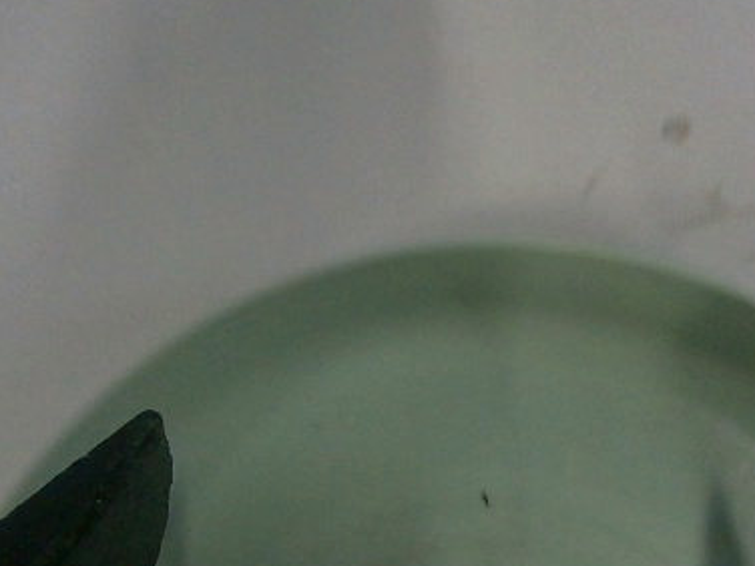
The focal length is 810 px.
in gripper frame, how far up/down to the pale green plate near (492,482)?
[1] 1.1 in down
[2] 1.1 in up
1
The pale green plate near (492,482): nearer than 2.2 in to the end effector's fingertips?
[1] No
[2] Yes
2
